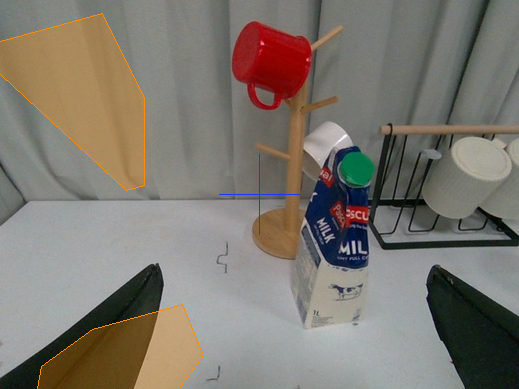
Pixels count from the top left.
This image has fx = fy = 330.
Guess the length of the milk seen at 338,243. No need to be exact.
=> ~24 cm.
